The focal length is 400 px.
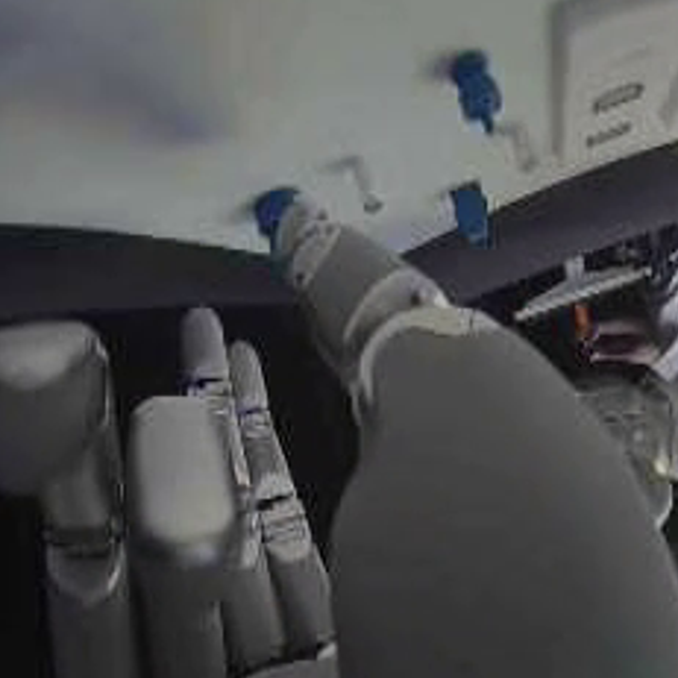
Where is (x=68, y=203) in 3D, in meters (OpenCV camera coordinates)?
(-0.093, -0.041, 0.120)

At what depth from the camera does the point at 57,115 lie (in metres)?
0.086

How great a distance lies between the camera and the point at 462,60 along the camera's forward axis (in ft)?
0.390

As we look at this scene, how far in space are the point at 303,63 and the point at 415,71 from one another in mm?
39

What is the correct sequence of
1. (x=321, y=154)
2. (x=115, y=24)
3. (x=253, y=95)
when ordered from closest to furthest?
1. (x=115, y=24)
2. (x=253, y=95)
3. (x=321, y=154)

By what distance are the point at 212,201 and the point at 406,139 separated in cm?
8.2

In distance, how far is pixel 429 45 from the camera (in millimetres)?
112

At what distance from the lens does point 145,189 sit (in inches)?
5.28

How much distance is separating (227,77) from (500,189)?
0.194 meters

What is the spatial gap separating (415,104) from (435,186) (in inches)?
3.11

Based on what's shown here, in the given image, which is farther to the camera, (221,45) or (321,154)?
(321,154)

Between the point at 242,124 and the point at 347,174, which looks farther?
the point at 347,174

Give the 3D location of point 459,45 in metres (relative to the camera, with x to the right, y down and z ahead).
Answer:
(0.037, -0.076, 0.113)

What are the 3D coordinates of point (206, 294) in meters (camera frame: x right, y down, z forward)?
(-0.097, -0.028, 0.287)

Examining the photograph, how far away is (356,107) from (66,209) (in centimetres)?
10.5

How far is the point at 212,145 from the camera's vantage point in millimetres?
127

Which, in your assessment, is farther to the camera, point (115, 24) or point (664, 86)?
point (664, 86)

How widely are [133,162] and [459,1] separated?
10.5 centimetres

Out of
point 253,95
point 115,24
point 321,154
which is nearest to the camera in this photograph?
point 115,24

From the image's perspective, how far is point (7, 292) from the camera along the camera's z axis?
0.166 metres

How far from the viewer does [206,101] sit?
108 millimetres

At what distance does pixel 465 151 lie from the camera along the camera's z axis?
0.182m

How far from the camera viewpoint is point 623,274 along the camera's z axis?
4.199 ft
